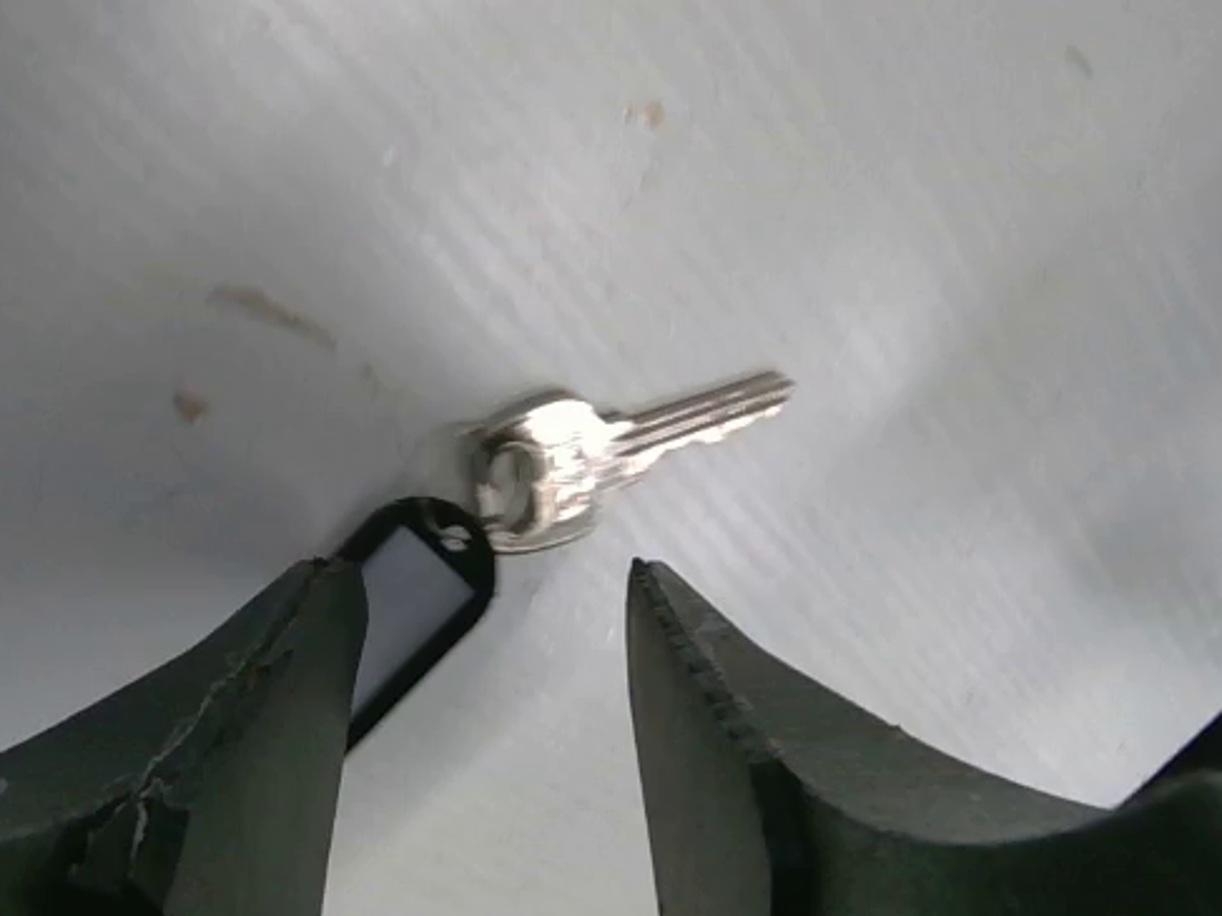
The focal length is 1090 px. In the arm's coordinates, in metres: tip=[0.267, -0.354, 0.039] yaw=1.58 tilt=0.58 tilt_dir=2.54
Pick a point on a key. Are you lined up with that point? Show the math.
Key: at (600, 450)
Going straight down, the gripper lands at: (457, 544)
Gap right in the picture ≈ 0.022 m
Gap up in the picture ≈ 0.012 m
Picture right, in the arm's axes = (cos(yaw), sin(yaw)) = (cos(1.58), sin(1.58)) = (-0.009, 1.000)
Picture up, in the arm's axes = (-sin(yaw), cos(yaw)) = (-1.000, -0.009)
Move = gap right × picture right + gap up × picture up = 0.022 × (-0.009, 1.000) + 0.012 × (-1.000, -0.009) = (-0.012, 0.022) m
New position = tip + move = (0.267, -0.354) + (-0.012, 0.022) = (0.255, -0.332) m
Length of the move = √((-0.012)² + 0.022²) = 0.025 m
Lined up (within 0.02 m)? 0.025 ≥ 0.02, so no
